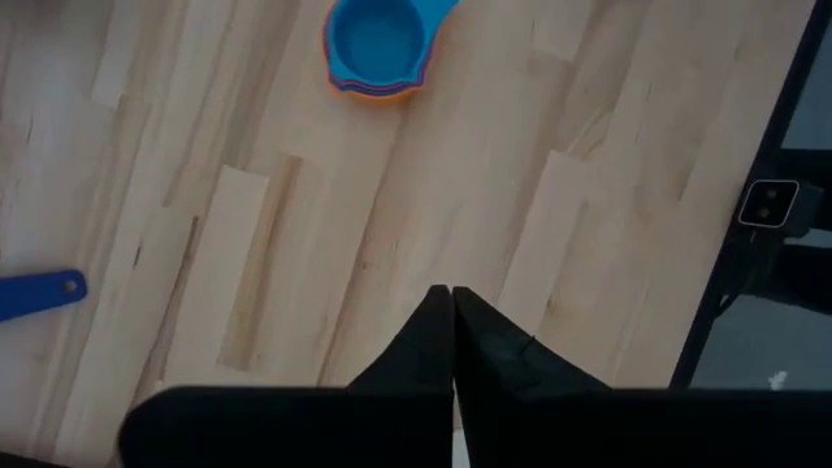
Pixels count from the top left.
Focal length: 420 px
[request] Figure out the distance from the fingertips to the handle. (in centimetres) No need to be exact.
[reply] 42 centimeters
